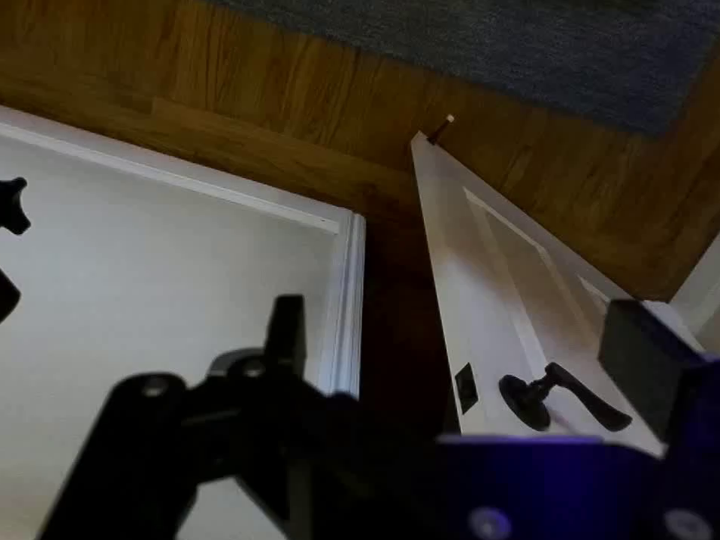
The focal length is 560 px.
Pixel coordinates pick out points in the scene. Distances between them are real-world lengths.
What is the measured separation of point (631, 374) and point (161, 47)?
1472 millimetres

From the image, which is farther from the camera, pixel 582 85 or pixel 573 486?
pixel 582 85

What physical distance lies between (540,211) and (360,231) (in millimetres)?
537

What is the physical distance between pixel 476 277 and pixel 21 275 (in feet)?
2.42

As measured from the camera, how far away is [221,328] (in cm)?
95.1

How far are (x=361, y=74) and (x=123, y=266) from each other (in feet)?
2.47

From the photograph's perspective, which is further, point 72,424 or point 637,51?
point 637,51

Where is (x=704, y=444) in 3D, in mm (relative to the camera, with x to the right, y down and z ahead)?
(54, 27, 87)

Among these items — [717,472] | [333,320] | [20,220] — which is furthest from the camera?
[333,320]

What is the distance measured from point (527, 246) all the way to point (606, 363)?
1.15m

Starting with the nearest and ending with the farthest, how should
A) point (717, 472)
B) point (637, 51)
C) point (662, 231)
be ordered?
point (717, 472) < point (637, 51) < point (662, 231)

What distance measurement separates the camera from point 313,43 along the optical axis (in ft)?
4.47

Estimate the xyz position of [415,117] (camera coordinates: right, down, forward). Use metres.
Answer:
(0.143, -0.396, 1.449)

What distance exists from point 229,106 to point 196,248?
0.48 meters

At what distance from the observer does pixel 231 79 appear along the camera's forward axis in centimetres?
140.7

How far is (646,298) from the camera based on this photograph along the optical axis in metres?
1.77

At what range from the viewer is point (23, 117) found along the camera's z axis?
142.5 cm

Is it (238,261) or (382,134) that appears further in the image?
(382,134)

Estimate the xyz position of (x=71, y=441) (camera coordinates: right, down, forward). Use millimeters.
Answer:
(-353, 210, 674)

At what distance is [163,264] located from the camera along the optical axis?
1.06 m

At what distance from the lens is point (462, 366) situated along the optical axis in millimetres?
605

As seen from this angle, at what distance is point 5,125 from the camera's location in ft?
4.45

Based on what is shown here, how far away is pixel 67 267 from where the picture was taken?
0.96 meters
